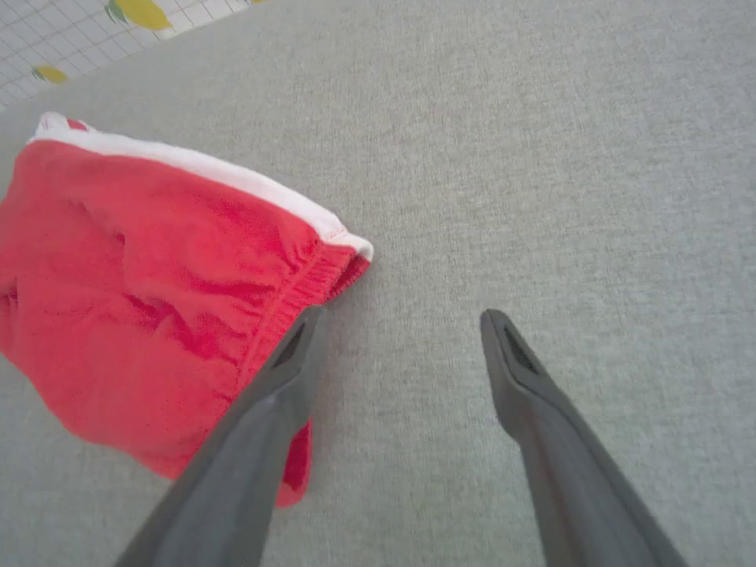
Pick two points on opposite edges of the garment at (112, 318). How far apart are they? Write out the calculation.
Real span ≈ 14.2 cm
Edges: (49, 407), (226, 162)
Span in pixels = √((226 − 49)² + (407 − 162)²) = 302 px
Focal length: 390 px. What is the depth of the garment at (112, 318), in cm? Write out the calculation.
Distance = focal length × real span ÷ span in pixels = 390 × 14.2 ÷ 302 = 18.3 cm
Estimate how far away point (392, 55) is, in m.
0.228
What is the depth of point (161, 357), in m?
0.162
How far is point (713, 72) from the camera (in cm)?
16.8
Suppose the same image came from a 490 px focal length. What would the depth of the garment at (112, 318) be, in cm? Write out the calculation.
Distance = focal length × real span ÷ span in pixels = 490 × 14.2 ÷ 302 = 23.0 cm
